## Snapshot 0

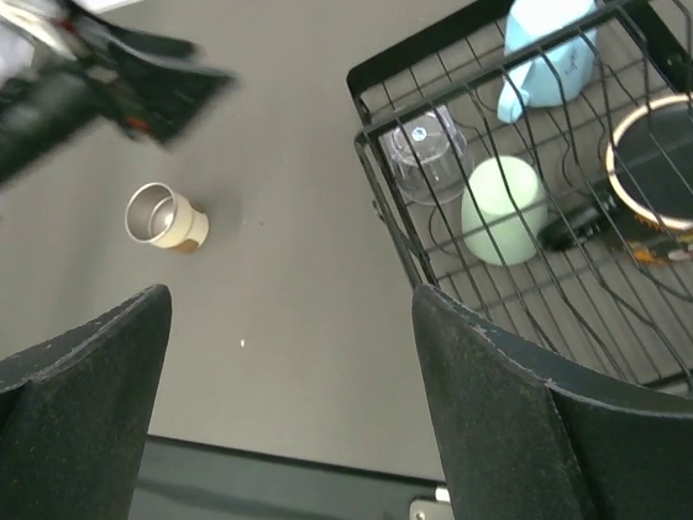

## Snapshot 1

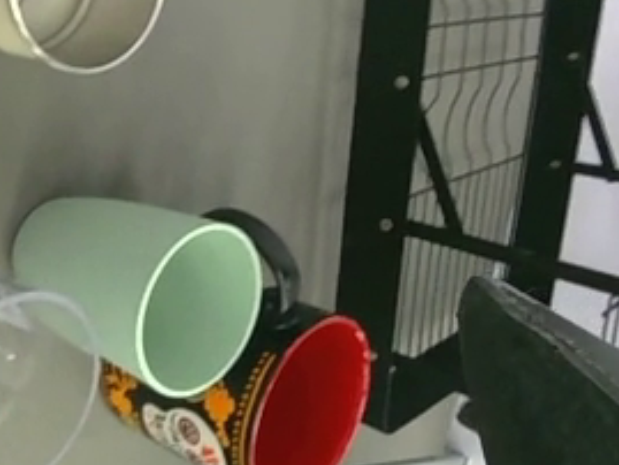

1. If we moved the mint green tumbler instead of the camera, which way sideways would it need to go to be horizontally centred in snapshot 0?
left
